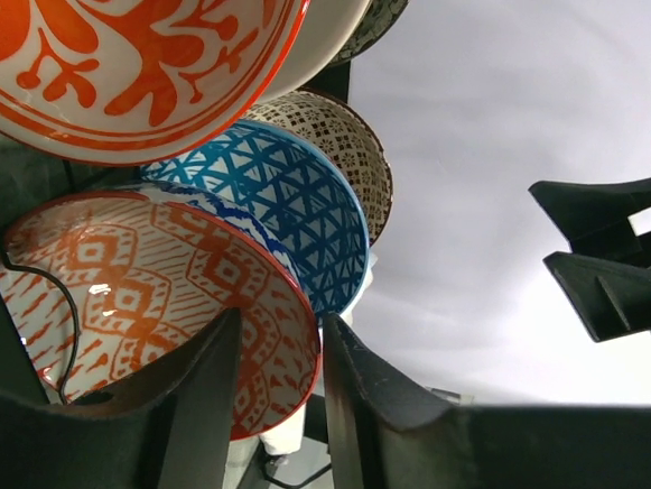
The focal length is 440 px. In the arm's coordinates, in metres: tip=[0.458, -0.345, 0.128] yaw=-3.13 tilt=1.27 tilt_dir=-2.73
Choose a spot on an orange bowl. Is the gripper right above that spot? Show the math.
Orange bowl: at (132, 298)
Going straight down, the gripper lands at: (104, 281)
Error right in the picture ≈ 0.006 m
Error up in the picture ≈ -0.011 m
Picture right, in the arm's axes = (cos(yaw), sin(yaw)) = (cos(-3.13), sin(-3.13)) = (-1.000, -0.012)
Picture up, in the arm's axes = (-sin(yaw), cos(yaw)) = (0.012, -1.000)
Move = error right × picture right + error up × picture up = 0.006 × (-1.000, -0.012) + (-0.011) × (0.012, -1.000) = (-0.006, 0.011) m
New position = tip + move = (0.458, -0.345) + (-0.006, 0.011) = (0.452, -0.334) m
Distance to move = √((-0.006)² + 0.011²) = 0.013 m
Lined up (within 0.02 m)? 0.013 < 0.02, so yes
